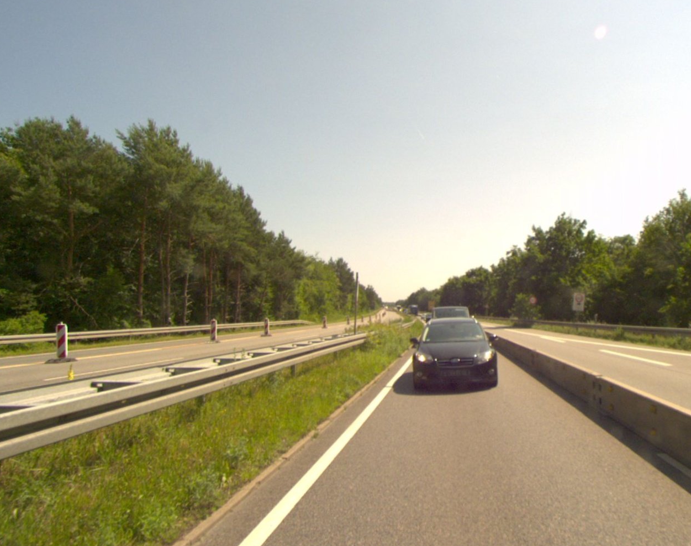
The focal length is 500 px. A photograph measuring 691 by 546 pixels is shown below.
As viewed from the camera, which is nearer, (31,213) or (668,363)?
(668,363)

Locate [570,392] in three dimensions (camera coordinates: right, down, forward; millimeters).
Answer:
(4196, 2179, 8490)

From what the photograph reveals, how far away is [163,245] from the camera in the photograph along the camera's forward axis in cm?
4201

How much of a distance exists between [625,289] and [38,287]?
161 ft

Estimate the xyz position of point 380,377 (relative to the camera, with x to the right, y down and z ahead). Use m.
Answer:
(1.05, 2.74, 13.01)

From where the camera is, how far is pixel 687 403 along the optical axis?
7.70m

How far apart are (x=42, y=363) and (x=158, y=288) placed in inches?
1147

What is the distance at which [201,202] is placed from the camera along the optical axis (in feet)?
128

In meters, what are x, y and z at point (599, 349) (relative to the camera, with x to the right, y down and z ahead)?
(10.65, 3.15, 19.10)

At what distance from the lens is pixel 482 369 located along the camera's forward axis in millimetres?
10198

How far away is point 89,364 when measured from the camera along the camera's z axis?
17.7m

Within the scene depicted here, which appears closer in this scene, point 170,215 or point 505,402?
point 505,402

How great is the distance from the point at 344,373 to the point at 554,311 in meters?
40.4

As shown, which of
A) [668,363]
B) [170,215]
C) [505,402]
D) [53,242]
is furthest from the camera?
[170,215]

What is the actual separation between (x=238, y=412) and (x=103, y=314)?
31.9 metres

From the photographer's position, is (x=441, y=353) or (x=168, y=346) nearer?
(x=441, y=353)

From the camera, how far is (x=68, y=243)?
37833 mm

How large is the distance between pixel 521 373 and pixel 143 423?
10.2m

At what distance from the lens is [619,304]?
47360 mm

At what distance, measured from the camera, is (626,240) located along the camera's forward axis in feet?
215

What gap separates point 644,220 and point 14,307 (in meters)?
50.6

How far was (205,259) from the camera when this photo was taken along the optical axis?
51.2 metres

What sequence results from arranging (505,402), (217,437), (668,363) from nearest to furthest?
(217,437), (505,402), (668,363)
